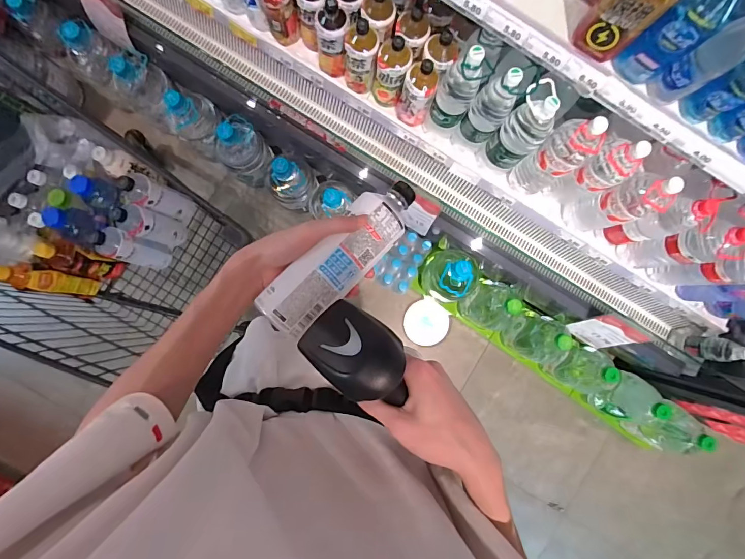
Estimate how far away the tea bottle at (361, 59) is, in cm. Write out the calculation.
Edge pixels: (366, 19), (352, 90)
Physical size ≈ 18.2 cm
Size in pixels = √((366 − 352)² + (90 − 19)²) = 72 px
Focal length ≈ 370 px
Distance from the camera = focal length × physical size / size in pixels = 370 × 18.2 / 72 = 93.5 cm
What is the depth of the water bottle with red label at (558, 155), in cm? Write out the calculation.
Edge pixels: (518, 190), (605, 117)
Physical size ≈ 27.6 cm
Size in pixels = √((605 − 518)² + (190 − 117)²) = 114 px
Distance from the camera = focal length × physical size / size in pixels = 370 × 27.6 / 114 = 89.6 cm
